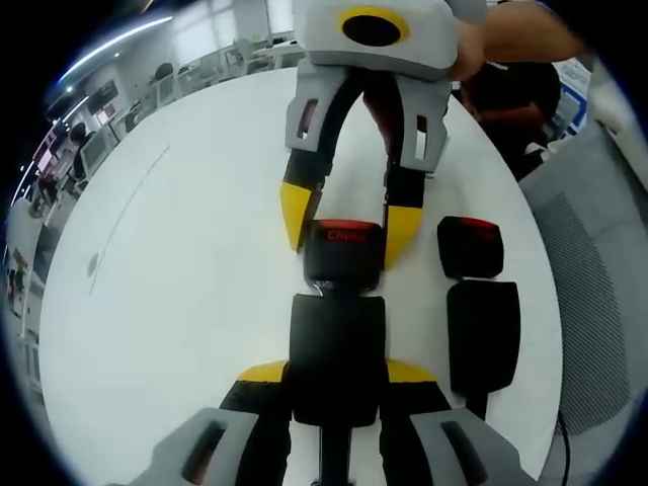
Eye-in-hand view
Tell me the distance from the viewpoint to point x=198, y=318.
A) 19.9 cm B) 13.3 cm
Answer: B) 13.3 cm
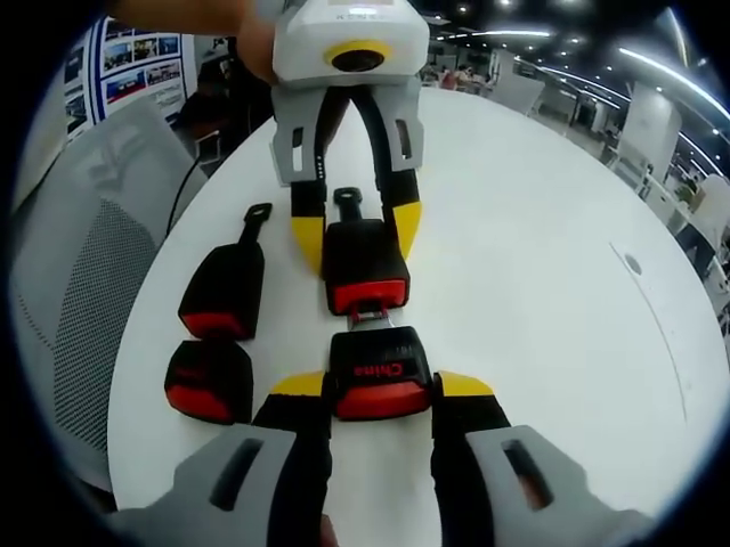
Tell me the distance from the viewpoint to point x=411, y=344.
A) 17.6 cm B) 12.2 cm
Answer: B) 12.2 cm
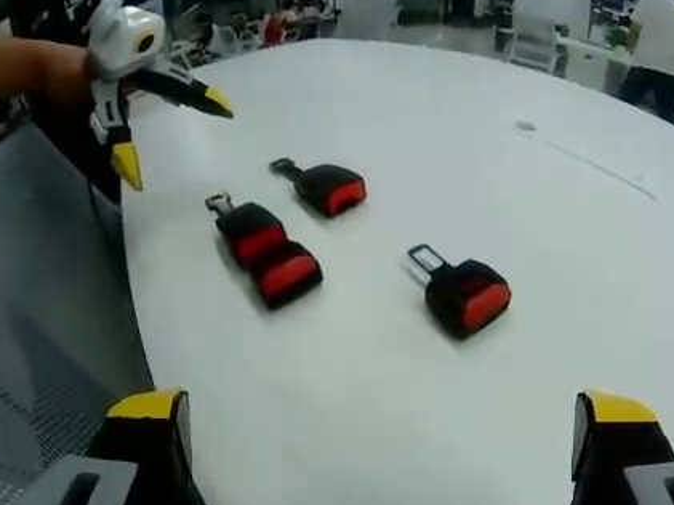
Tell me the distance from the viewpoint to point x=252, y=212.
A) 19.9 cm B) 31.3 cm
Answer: B) 31.3 cm
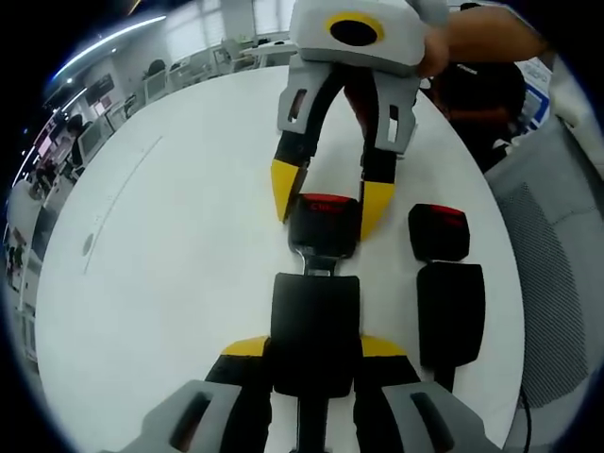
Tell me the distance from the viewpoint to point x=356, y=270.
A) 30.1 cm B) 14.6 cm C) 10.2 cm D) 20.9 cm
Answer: B) 14.6 cm
